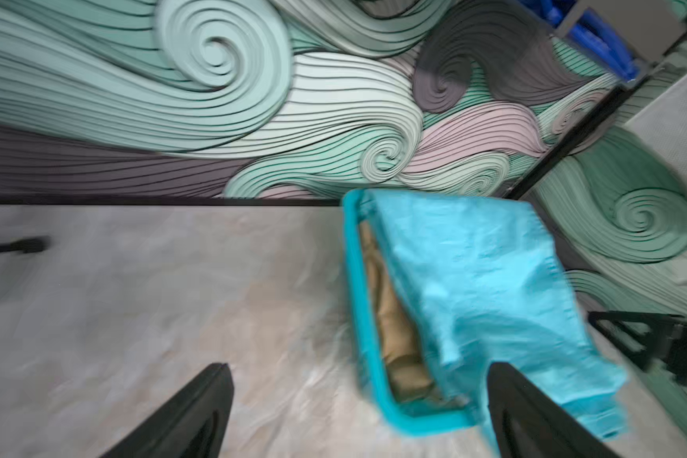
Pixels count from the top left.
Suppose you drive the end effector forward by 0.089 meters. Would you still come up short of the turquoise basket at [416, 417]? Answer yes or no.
no
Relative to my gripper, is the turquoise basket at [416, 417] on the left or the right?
right
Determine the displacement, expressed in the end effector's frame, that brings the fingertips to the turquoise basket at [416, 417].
right: 0.047 meters; down: 0.143 meters; forward: 0.064 meters
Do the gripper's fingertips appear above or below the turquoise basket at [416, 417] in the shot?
above
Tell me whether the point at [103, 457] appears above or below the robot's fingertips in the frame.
below
